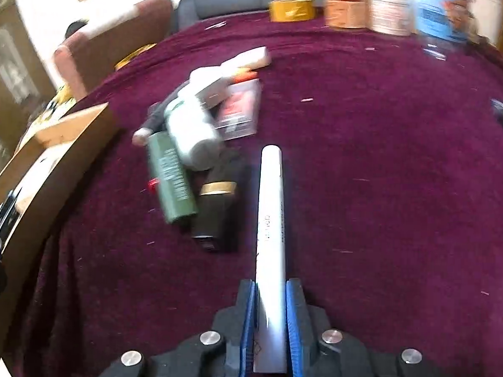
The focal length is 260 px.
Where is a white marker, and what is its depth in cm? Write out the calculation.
Position in the image: (270, 230)
Edges: (255, 259), (285, 259)
Size in the image = 285 − 255 = 30 px
Physical size ≈ 1.5 cm
Distance from the camera = focal length × physical size / size in the image = 260 × 1.5 / 30 = 13.0 cm
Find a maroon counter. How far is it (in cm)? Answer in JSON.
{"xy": [377, 188], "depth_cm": 15.8}
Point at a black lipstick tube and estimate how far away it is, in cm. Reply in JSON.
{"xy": [215, 209], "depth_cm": 14.8}
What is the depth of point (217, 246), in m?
0.144
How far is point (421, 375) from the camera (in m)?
0.054
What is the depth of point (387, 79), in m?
0.245
